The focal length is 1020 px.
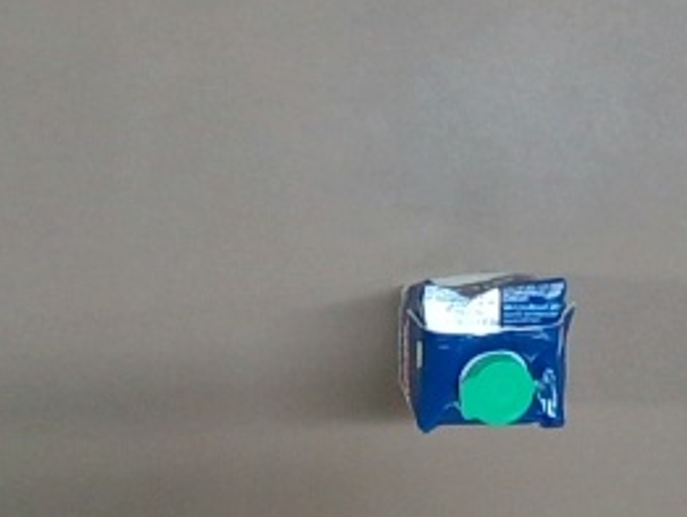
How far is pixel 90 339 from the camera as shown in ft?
2.195

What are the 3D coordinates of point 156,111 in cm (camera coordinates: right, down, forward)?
(-11.9, -9.5, 65.9)

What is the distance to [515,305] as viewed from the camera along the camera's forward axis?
45.4 centimetres

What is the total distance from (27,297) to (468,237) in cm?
28.4

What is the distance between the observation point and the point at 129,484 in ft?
2.206

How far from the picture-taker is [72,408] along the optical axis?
2.204 feet

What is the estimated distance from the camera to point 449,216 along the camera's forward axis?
0.652 meters

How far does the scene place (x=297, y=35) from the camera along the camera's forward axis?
2.136 ft

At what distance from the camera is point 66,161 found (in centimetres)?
66.4

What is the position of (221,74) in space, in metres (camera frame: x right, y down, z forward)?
(-0.078, -0.118, 0.655)

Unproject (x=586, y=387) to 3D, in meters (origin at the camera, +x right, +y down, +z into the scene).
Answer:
(0.157, 0.083, 0.654)

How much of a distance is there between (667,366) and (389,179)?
21.7 centimetres

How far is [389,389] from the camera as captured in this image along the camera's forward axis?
660mm

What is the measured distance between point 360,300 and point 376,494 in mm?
125

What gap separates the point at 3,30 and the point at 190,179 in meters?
0.153

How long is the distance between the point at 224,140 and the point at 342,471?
0.225 metres

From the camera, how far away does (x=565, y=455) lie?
2.155ft

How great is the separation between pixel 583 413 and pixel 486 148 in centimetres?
18.3
